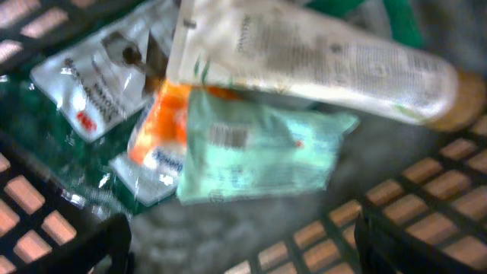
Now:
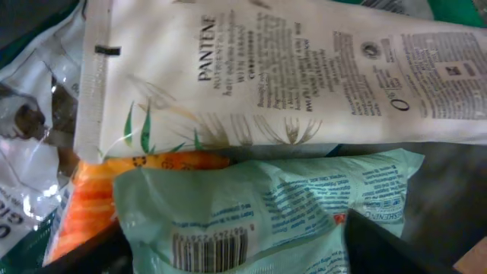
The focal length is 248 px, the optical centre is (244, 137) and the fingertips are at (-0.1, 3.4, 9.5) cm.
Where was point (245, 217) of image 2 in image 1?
[248, 126]
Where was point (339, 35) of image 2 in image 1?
[320, 37]
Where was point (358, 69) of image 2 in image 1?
[325, 58]
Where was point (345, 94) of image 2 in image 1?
[314, 71]
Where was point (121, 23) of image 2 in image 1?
[199, 10]
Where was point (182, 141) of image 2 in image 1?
[223, 81]
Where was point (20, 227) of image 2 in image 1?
[117, 118]
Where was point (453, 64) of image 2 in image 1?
[380, 66]
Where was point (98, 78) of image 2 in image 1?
[182, 38]
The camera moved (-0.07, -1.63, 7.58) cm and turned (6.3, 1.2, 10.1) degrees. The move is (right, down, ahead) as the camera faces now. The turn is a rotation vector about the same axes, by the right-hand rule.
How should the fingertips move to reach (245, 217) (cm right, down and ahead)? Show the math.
Match in image 1: (248, 126)
Lens distortion: small
With the camera's turn undone = (248, 126) rotated by (-6.3, -1.2, -10.1) degrees = (243, 153)
Parallax in y = 153 - 217 = -64 px
Pixels from centre = 153 - 137 = 16 px
Depth = (focal length * move down - pixels from centre * move ahead) / parallax = (248 * (-1.63) - 16 * 7.58) / (-64) = (-404.24 - 121.28) / (-64) = -525.52 / (-64) = 8.2 cm
Right of the camera = (x - centre x) * depth / focal length = (245 - 244) * 8.2 / 248 = 0.0 cm
Down from the camera = (y - centre y) * depth / focal length = (217 - 137) * 8.2 / 248 = 2.6 cm
Offset = (right, down, depth) - fingertips = (0.0, 2.6, 8.2) - (-0.1, 3.4, 9.5) = (0.1, -0.8, -1.3) cm
Would closing now pinch that exact spot? maybe
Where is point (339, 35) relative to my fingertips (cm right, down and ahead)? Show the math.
Match in image 1: (320, 37)
Lens distortion: small
With the camera's turn undone = (320, 37) rotated by (-6.3, -1.2, -10.1) degrees = (296, 57)
Parallax in x = 296 - 339 = -43 px
Pixels from centre = 296 - 244 = 52 px
Depth = (focal length * move right - pixels from centre * move ahead) / parallax = (248 * (-0.07) - 52 * 7.58) / (-43) = (-17.36 - 394.16) / (-43) = -411.52 / (-43) = 9.6 cm
Right of the camera = (x - centre x) * depth / focal length = (339 - 244) * 9.6 / 248 = 3.7 cm
Down from the camera = (y - centre y) * depth / focal length = (35 - 137) * 9.6 / 248 = -3.9 cm
Offset = (right, down, depth) - fingertips = (3.7, -3.9, 9.6) - (-0.1, 3.4, 9.5) = (3.8, -7.3, 0.1) cm
Would closing now pinch that exact spot? no
